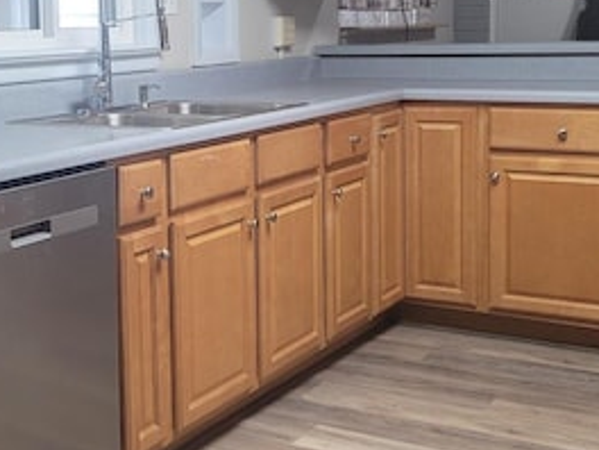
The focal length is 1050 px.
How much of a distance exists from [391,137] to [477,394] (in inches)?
37.0

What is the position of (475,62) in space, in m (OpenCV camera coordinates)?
(0.69, -0.65, 4.31)

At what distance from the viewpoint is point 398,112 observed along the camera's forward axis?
149 inches

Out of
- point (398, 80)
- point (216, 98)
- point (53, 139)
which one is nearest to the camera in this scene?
point (53, 139)

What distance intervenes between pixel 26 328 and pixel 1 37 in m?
1.18

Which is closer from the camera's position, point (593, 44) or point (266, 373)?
point (266, 373)

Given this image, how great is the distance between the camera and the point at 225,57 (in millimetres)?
3948

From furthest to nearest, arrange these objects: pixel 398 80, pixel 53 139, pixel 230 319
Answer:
pixel 398 80, pixel 230 319, pixel 53 139

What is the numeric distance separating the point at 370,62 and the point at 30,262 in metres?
2.67

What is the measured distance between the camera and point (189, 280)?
2609mm

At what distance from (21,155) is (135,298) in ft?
1.62

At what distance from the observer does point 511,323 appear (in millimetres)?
3858

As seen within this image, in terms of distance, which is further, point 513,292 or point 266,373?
point 513,292

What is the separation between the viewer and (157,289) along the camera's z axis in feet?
8.15

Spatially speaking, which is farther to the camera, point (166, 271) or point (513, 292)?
point (513, 292)

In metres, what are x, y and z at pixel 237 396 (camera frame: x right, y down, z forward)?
(-0.17, 0.46, 2.86)

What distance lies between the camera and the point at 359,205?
11.6 feet

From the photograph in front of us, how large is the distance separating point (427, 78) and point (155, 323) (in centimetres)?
222

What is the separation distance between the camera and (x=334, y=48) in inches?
178

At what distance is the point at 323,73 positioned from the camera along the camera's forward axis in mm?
4525

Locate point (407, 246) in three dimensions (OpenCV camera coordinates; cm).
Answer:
(38, 7, 390)

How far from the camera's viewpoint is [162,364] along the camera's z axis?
2.53m

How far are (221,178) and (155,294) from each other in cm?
39
